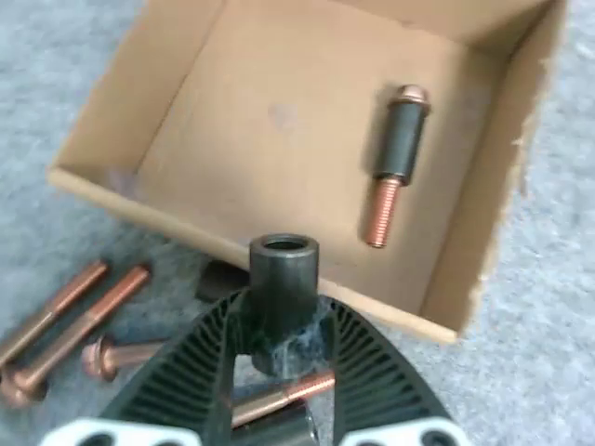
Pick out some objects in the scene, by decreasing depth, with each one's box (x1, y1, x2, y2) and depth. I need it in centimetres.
cardboard box: [49, 0, 566, 342], 20.8 cm
copper bolt: [364, 85, 430, 248], 19.1 cm
copper bolt: [0, 260, 109, 368], 18.3 cm
copper bolt: [82, 335, 165, 382], 17.4 cm
copper bolt: [232, 371, 335, 427], 17.3 cm
copper bolt: [0, 266, 150, 408], 17.2 cm

